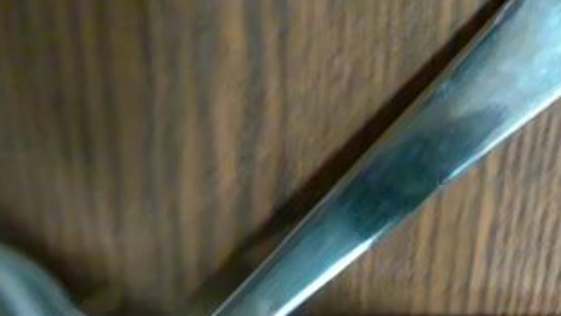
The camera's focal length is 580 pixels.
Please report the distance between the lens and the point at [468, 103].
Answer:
About 8.7 centimetres.
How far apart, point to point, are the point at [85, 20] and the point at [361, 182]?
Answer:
About 5.2 centimetres.
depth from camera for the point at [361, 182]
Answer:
About 9.5 centimetres.
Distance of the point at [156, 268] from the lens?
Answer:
About 11.0 centimetres.
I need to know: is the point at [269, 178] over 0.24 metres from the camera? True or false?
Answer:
False.
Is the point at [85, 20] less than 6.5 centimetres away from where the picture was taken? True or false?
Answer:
False.
